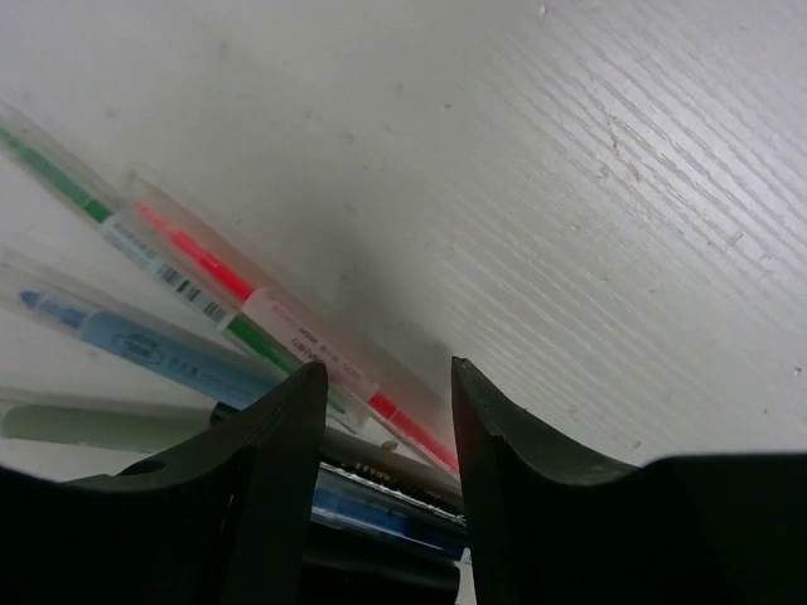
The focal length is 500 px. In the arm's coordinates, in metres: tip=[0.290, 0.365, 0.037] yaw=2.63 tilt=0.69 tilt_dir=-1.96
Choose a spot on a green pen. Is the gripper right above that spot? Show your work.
Green pen: at (121, 232)
Spot straight below the gripper: (392, 360)
Offset right in the picture ≈ -0.085 m
Offset up in the picture ≈ 0.042 m
Picture right, in the arm's axes = (cos(yaw), sin(yaw)) = (cos(2.63), sin(2.63)) = (-0.872, 0.490)
Picture up, in the arm's axes = (-sin(yaw), cos(yaw)) = (-0.490, -0.872)
Move = offset right * picture right + offset up * picture up = -0.085 * (-0.872, 0.490) + 0.042 * (-0.490, -0.872) = (0.054, -0.078) m
Target = tip + move = (0.290, 0.365) + (0.054, -0.078) = (0.344, 0.287) m
Length of the move = sqrt(0.054^2 + (-0.078)^2) = 0.095 m
Lined up (within 0.02 m)? 0.095 >= 0.02, so no
